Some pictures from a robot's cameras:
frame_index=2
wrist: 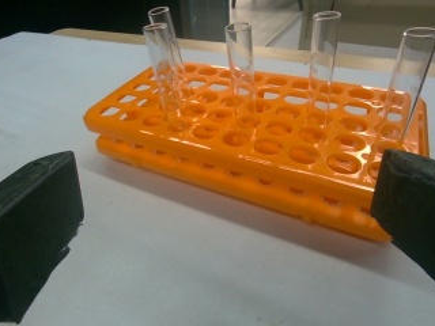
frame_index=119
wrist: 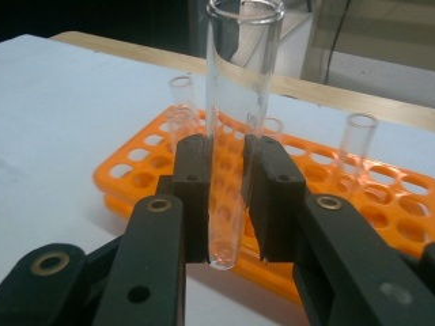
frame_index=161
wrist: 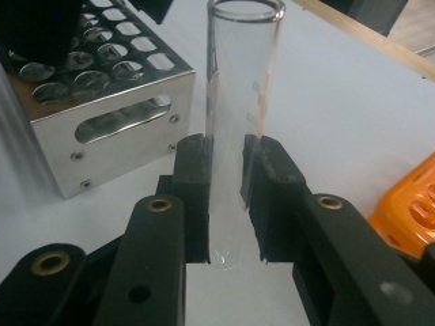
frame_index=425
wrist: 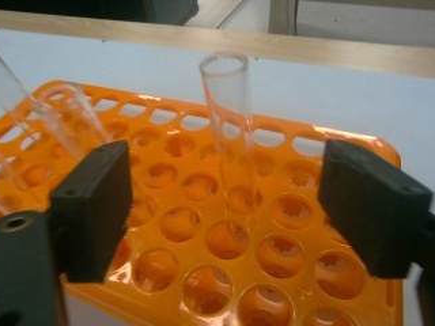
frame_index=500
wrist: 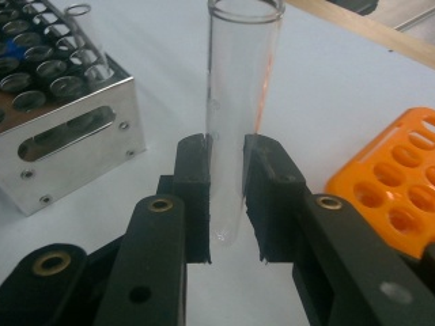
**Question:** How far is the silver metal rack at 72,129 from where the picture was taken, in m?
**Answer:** About 0.197m.

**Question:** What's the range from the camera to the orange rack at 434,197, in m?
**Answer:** About 0.175m.

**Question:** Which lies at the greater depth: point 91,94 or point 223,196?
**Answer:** Point 91,94.

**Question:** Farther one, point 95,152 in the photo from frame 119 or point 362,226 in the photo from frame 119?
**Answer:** Point 95,152 in the photo from frame 119.

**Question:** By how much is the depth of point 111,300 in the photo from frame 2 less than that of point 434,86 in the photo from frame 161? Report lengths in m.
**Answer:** 0.198m.

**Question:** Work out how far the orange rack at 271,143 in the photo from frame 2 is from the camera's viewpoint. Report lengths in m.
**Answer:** About 0.196m.

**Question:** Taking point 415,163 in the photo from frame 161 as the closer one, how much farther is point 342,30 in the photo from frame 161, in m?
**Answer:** About 0.154m.

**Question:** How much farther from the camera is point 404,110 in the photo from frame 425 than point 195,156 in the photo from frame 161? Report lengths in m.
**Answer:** 0.162m.

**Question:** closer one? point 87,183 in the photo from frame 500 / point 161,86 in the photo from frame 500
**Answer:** Point 87,183 in the photo from frame 500.

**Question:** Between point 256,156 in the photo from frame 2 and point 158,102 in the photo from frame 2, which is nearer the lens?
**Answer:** Point 256,156 in the photo from frame 2.

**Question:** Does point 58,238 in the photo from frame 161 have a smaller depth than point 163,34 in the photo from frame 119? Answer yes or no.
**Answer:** Yes.

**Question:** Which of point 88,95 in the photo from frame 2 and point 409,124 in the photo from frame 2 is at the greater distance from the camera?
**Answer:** Point 88,95 in the photo from frame 2.

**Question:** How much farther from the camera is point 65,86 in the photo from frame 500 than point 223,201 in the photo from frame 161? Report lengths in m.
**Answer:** 0.094m.

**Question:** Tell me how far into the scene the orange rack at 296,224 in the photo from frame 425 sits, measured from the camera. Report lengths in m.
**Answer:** About 0.132m.

